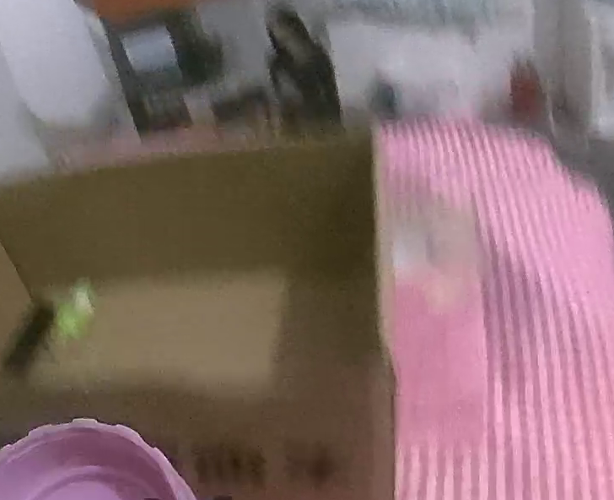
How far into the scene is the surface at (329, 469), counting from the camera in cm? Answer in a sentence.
Relative to the camera, the surface at (329, 469) sits at a depth of 25.6 cm.
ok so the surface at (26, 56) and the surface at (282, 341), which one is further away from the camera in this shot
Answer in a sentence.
Between the surface at (26, 56) and the surface at (282, 341), the greater distance from the camera belongs to the surface at (26, 56).
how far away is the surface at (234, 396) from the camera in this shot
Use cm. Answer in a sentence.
From the look of it, the surface at (234, 396) is 23.4 cm from the camera.
